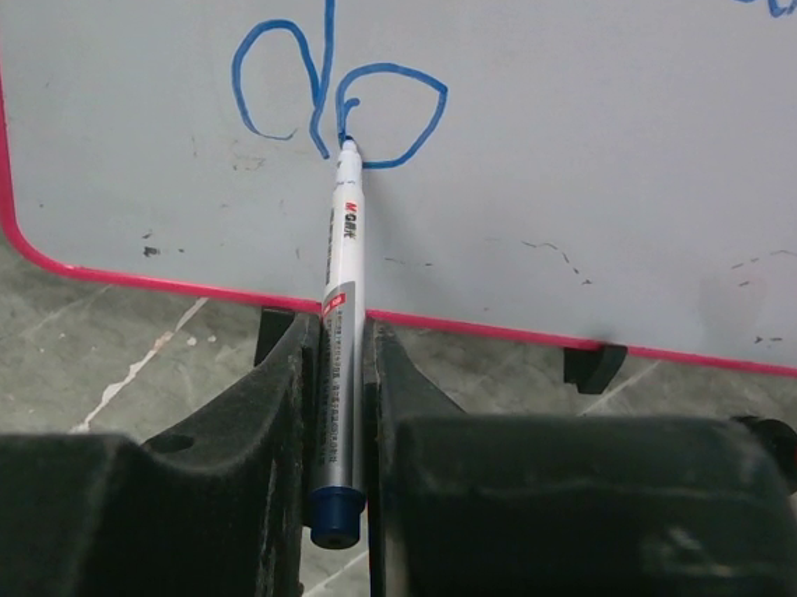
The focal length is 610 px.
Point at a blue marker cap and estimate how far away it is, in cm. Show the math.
Pixel: (337, 502)
Endpoints: (338, 487), (338, 548)
Size in pixels = 548 - 487 = 61 px
True size ≈ 1.0 cm
Distance from the camera = focal length × true size / size in pixels = 610 × 1.0 / 61 = 10.0 cm
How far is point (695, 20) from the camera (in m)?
0.19
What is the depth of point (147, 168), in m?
0.21
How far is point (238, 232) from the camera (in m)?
0.23
